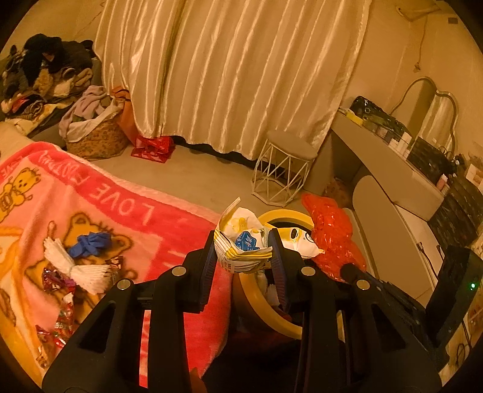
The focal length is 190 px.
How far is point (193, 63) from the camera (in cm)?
104.5
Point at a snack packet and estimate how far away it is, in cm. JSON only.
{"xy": [242, 250], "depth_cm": 11.1}
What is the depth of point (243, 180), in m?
1.431
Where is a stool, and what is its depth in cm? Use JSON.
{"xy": [275, 180], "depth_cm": 150.3}
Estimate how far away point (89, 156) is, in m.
1.033
